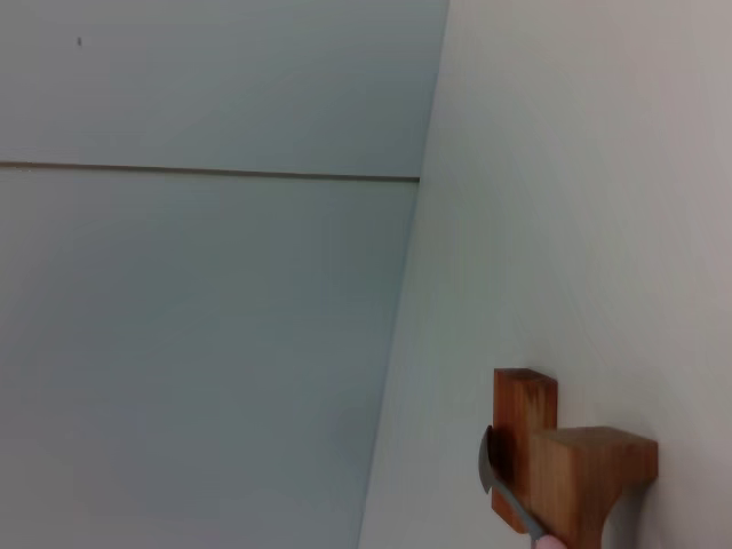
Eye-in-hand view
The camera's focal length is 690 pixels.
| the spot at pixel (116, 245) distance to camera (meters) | 0.49 |
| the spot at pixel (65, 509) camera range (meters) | 0.58 |
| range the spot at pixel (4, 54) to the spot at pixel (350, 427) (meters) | 0.37 |
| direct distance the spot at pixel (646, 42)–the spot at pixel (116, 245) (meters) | 0.38 |
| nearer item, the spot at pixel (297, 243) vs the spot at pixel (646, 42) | spot at pixel (646, 42) |
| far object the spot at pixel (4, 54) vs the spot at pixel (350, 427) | spot at pixel (350, 427) |
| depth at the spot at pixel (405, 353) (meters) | 0.52 |
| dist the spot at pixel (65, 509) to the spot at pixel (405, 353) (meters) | 0.31 |
